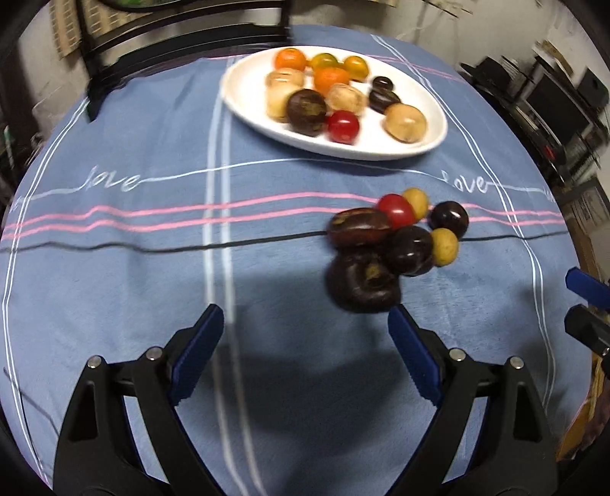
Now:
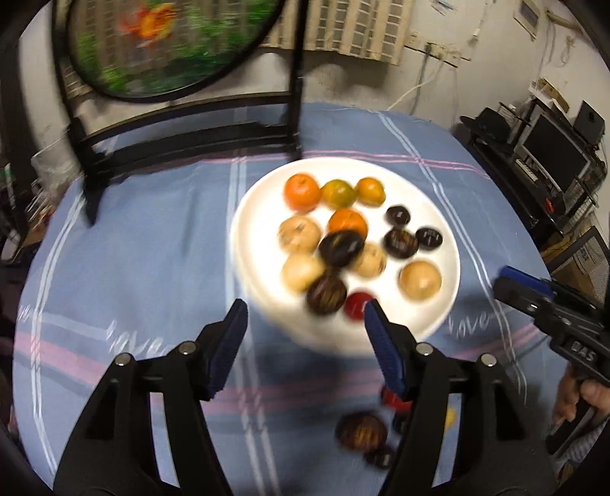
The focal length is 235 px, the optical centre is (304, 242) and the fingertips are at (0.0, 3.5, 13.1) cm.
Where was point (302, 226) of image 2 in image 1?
[288, 73]
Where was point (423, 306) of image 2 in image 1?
[409, 145]
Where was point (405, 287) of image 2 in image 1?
[389, 127]
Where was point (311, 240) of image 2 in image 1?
[295, 81]
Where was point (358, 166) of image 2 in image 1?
[346, 52]
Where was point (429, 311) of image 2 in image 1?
[415, 146]
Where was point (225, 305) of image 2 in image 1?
[208, 133]
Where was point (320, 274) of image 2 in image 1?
[300, 90]
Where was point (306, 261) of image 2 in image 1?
[288, 85]
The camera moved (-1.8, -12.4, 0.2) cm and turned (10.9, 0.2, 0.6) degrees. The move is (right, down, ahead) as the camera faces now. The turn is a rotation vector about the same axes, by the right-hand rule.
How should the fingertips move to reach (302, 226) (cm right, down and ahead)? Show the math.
In image 1: (288, 73)
Lens distortion: too large to triangulate
Depth: about 23.4 cm
Right of the camera = (x - centre x) * depth / focal length = (302 - 304) * 23.4 / 235 = -0.2 cm
Down from the camera = (y - centre y) * depth / focal length = (226 - 242) * 23.4 / 235 = -1.6 cm
Offset = (right, down, depth) - fingertips = (-0.2, -1.6, 23.4) - (0.0, 3.5, 13.1) = (-0.2, -5.1, 10.3) cm
Between the fingers? no
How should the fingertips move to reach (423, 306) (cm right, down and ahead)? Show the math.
In image 1: (409, 145)
Lens distortion: too large to triangulate
Depth: about 21.6 cm
Right of the camera: about 12.4 cm
Down from the camera: about 6.7 cm
Offset = (right, down, depth) - fingertips = (12.4, 6.7, 21.6) - (0.0, 3.5, 13.1) = (12.4, 3.2, 8.5) cm
Between the fingers? no
